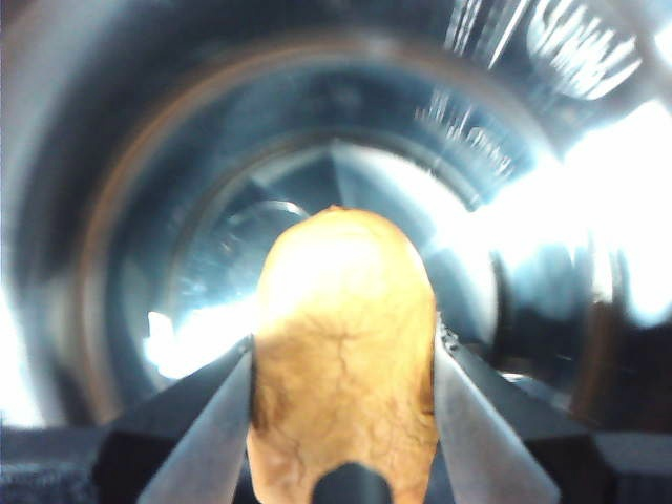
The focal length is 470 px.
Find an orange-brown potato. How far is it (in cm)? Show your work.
Position in the image: (343, 340)
Edges: (342, 209), (342, 463)
Size in pixels = 463 − 209 = 254 px
Real size ≈ 6.2 cm
Distance from the camera = focal length × real size / size in pixels = 470 × 6.2 / 254 = 11.5 cm
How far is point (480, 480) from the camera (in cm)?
10.0
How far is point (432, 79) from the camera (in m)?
0.172
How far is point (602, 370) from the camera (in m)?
0.148
